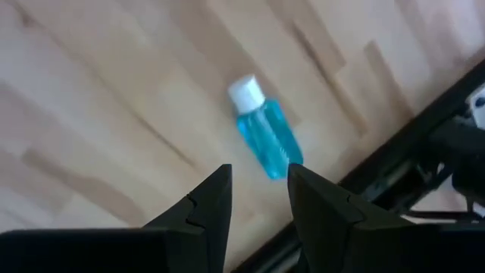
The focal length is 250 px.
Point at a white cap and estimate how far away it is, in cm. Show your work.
Location: (246, 95)
Edge pixels: (239, 80), (254, 109)
Size in the image = √((254 − 239)² + (109 − 80)²) = 33 px
Physical size ≈ 2.4 cm
Depth = focal length × physical size / size in the image = 250 × 2.4 / 33 = 18.2 cm
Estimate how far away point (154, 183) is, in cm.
21.1
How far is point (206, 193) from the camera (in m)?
0.08
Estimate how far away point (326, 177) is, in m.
0.24
